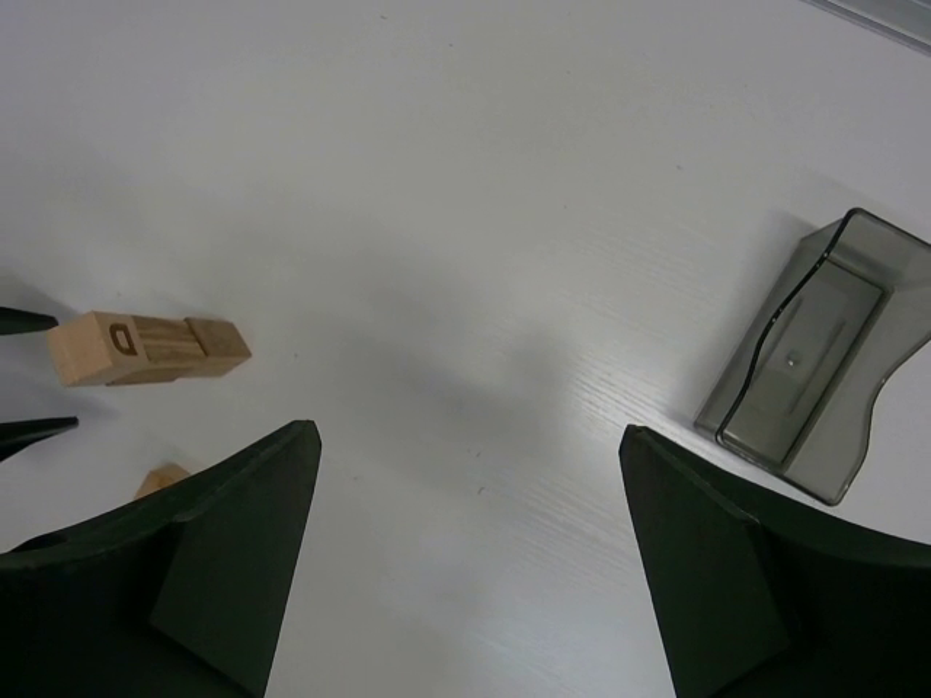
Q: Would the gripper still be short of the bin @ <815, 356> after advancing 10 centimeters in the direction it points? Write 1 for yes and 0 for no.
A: 1
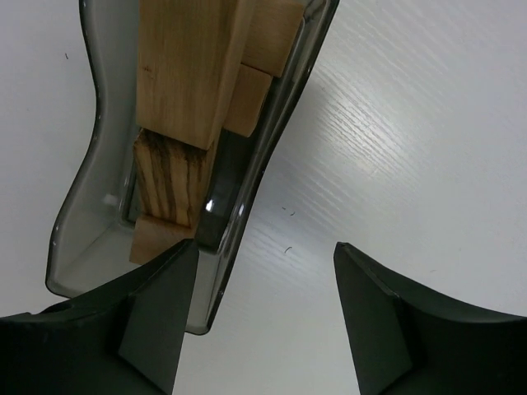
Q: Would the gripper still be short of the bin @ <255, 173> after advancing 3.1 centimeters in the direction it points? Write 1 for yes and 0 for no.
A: 1
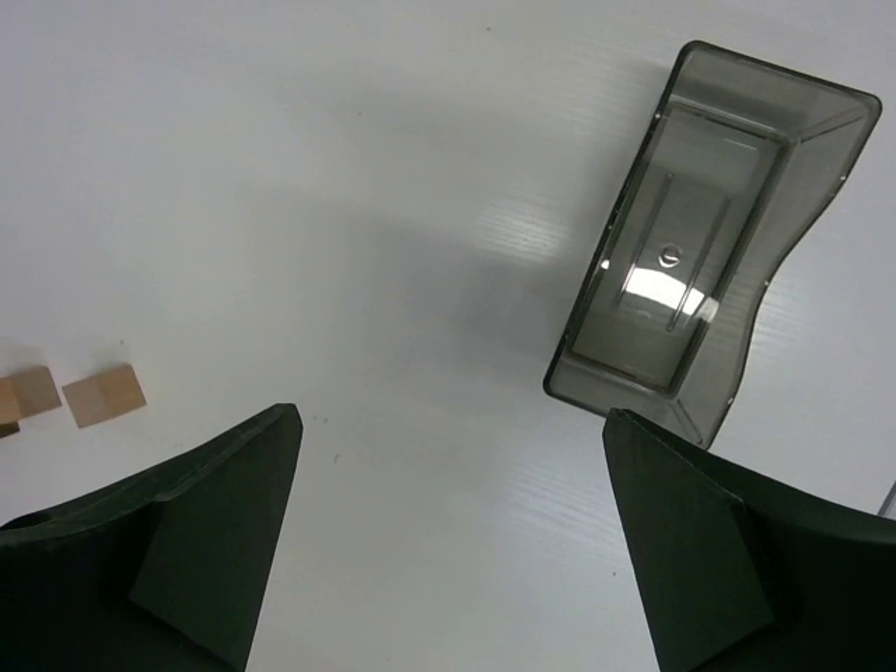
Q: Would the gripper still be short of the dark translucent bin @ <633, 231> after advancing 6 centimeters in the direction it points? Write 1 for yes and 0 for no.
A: 1
